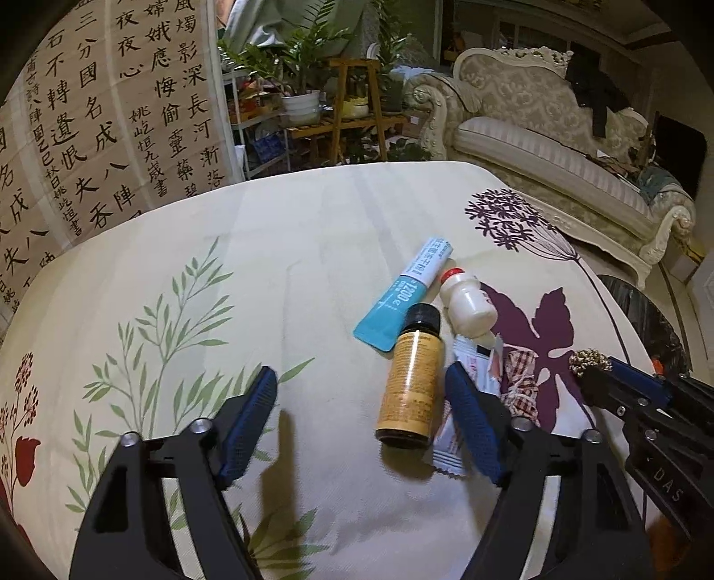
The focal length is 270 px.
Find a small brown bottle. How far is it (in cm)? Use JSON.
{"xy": [407, 401], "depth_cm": 10.6}
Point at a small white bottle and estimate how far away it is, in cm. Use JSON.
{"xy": [472, 312], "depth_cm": 13.5}
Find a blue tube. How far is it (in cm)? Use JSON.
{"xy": [380, 327], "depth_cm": 15.0}
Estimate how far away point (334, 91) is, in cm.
90.7
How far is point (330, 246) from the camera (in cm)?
20.3
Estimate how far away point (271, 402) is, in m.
0.108
